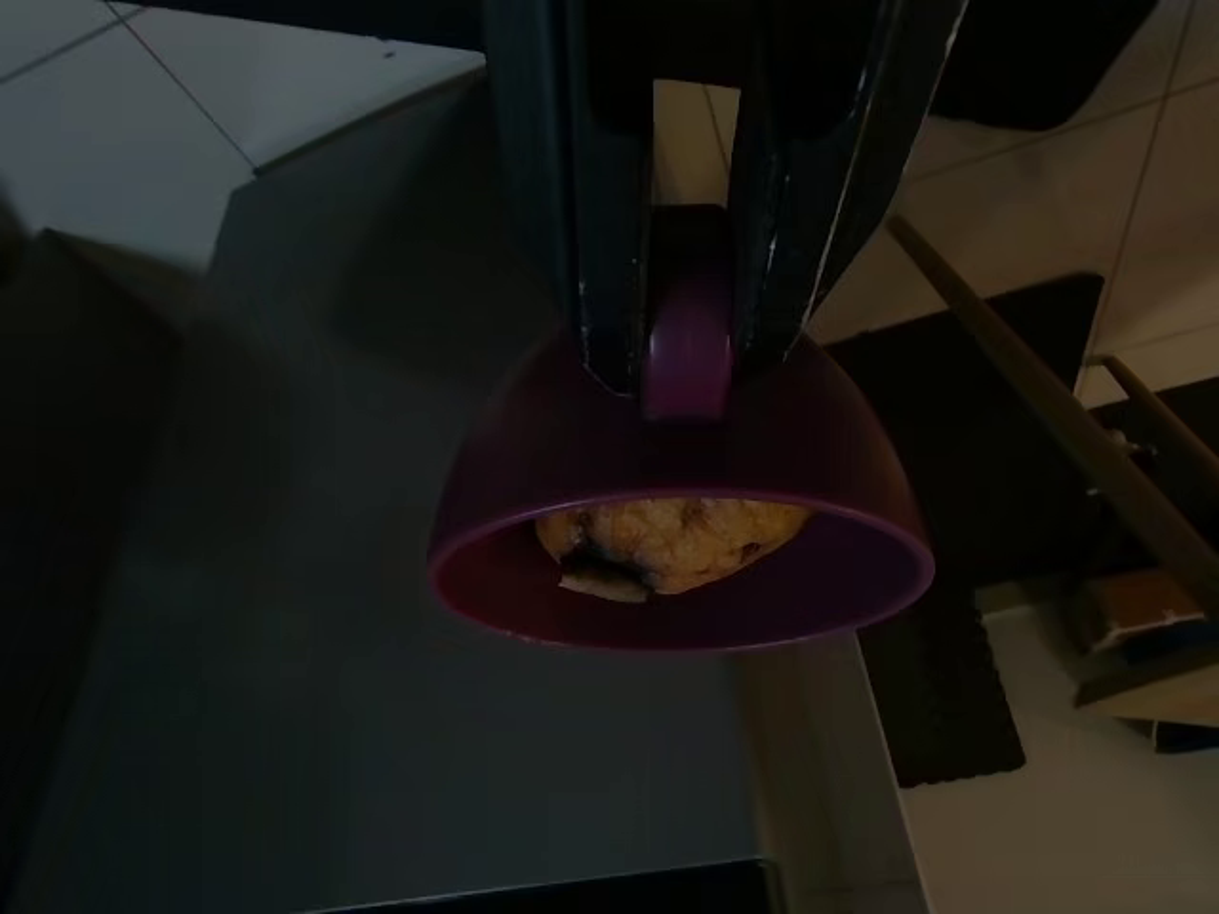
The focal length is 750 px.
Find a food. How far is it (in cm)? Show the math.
Position in the image: (619, 551)
Endpoints: (554, 559), (795, 535)
Apparent size = √((795 - 554)² + (559 - 535)²) = 242 px
Actual size ≈ 5.2 cm
Distance = focal length × actual size / apparent size = 750 × 5.2 / 242 = 16.1 cm
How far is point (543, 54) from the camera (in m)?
0.063
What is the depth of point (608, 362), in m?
0.091
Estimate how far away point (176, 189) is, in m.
0.962
